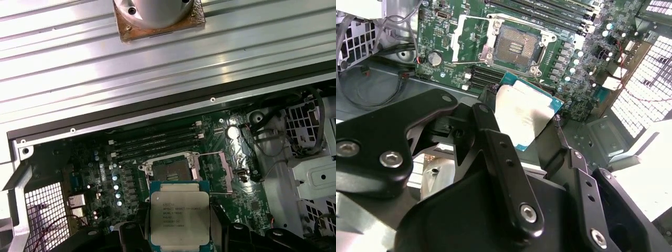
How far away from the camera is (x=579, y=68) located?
32.1 cm

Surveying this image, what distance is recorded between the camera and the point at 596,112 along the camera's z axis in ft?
1.102

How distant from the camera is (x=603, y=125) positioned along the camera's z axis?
0.978 ft

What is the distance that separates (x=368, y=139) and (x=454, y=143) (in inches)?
1.93

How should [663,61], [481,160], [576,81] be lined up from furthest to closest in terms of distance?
[576,81]
[663,61]
[481,160]

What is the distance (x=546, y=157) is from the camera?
13.9 centimetres

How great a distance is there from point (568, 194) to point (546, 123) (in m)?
0.072

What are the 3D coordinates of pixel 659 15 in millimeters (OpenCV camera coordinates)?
(182, -128, 240)

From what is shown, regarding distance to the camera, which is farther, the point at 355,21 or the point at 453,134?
the point at 355,21

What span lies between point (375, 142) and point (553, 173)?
0.090 metres

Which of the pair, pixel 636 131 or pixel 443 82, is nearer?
pixel 636 131

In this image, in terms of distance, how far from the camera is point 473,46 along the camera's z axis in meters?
0.307

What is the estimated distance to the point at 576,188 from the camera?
0.292 feet

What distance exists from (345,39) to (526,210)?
29.8cm

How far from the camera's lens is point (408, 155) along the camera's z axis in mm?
68

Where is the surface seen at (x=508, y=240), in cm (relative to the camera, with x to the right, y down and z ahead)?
(0.1, 3.4, 6.0)

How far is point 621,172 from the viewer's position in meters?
0.241

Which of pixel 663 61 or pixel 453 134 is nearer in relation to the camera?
pixel 453 134

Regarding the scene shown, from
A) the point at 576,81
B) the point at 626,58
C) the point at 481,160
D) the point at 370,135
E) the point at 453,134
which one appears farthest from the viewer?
the point at 576,81

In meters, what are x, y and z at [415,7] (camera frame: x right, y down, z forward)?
(-0.102, -0.136, 0.239)

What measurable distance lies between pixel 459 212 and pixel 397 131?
0.120 ft

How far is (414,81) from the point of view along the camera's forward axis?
0.329 metres

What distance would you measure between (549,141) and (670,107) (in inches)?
6.55
